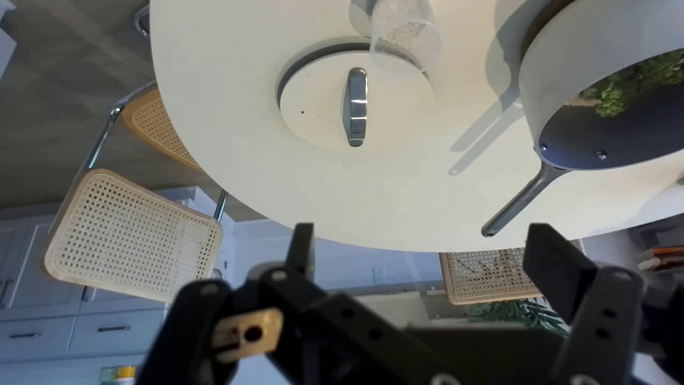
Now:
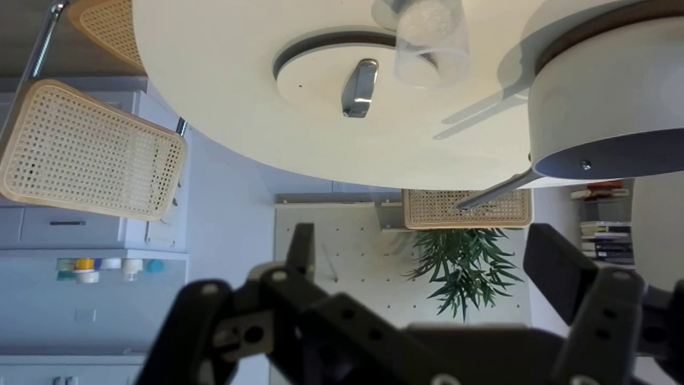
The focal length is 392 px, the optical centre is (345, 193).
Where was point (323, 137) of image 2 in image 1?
[339, 184]
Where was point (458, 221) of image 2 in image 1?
[507, 292]
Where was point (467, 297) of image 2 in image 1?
out of view
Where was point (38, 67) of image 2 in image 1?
[94, 160]
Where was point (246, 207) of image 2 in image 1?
hidden
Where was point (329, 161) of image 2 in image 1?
[352, 217]
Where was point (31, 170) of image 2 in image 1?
[77, 250]
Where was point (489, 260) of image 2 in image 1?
hidden
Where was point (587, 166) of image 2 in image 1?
[602, 155]
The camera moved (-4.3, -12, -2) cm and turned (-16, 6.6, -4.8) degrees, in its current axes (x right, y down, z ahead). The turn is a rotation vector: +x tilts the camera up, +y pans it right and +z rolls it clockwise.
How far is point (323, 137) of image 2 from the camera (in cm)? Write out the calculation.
In image 1: (339, 184)
Lens distortion: small
Corrected for the turn = (339, 184) rotated by (16, -6.6, 4.8) degrees = (298, 68)
Shift in y = 68 - 137 = -69 px
Pixels from centre = 68 - 193 = -125 px
Depth = (focal length * move down - pixels from centre * move ahead) / shift = (392 * (-12) - (-125) * (-2)) / (-69) = (-4704 - 250) / (-69) = -4954 / (-69) = 71.8 cm
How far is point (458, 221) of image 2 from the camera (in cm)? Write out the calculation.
In image 1: (507, 292)
Lens distortion: small
Corrected for the turn = (507, 292) rotated by (16, -6.6, 4.8) degrees = (448, 189)
Shift in y = 189 - 221 = -32 px
Pixels from centre = 189 - 193 = -4 px
Depth = (focal length * move down - pixels from centre * move ahead) / shift = (392 * (-12) - (-4) * (-2)) / (-32) = (-4704 - 8) / (-32) = -4712 / (-32) = 147.2 cm
